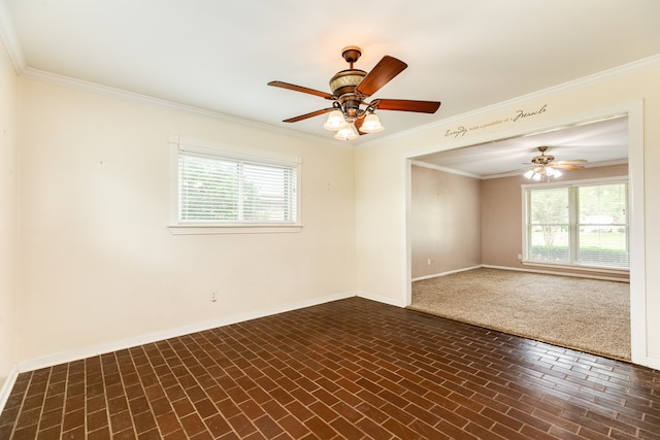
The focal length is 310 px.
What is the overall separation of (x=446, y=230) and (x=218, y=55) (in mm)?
6459

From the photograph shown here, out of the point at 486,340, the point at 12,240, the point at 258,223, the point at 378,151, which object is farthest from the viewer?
the point at 378,151

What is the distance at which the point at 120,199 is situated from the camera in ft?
10.6

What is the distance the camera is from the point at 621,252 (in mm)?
6574

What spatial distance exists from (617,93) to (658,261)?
1.56m

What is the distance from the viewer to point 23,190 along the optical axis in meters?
2.75

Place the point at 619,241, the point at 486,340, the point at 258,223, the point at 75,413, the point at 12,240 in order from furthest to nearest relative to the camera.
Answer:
the point at 619,241 → the point at 258,223 → the point at 486,340 → the point at 12,240 → the point at 75,413

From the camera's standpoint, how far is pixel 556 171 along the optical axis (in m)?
6.14

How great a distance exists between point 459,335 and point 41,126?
476cm

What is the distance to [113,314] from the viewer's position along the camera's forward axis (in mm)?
3170

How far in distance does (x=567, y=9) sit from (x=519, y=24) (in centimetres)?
27

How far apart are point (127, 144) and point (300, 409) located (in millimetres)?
3108

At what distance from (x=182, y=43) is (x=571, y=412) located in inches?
154

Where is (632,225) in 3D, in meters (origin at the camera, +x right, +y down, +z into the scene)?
(2.74, 0.05, 2.77)

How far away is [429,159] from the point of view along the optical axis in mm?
6430

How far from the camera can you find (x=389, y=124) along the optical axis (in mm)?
4285

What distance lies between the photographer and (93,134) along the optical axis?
3102 mm

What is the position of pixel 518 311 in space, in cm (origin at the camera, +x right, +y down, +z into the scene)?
(269, 131, 438)

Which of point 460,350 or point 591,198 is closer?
point 460,350

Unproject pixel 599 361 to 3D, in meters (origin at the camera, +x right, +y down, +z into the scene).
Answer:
(2.51, 1.31, 2.85)

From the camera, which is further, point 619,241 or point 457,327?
point 619,241

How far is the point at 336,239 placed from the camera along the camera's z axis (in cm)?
521

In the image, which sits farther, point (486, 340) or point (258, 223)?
point (258, 223)
